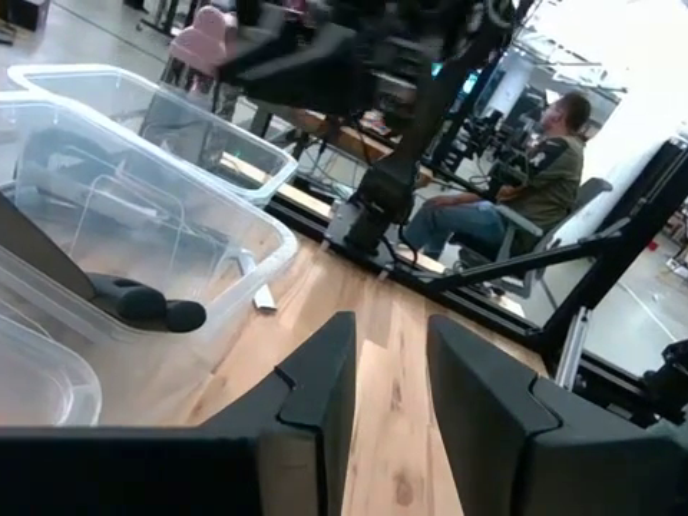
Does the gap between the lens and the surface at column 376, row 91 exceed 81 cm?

nope

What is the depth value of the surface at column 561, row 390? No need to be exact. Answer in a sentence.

From the viewpoint of this photo, the surface at column 561, row 390 is 7 cm away.

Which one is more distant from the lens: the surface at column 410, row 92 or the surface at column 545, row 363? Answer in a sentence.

When the surface at column 410, row 92 and the surface at column 545, row 363 are compared by camera distance, the farther is the surface at column 545, row 363.

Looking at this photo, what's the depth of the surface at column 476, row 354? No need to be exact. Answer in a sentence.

The camera sees the surface at column 476, row 354 at a depth of 8 cm.

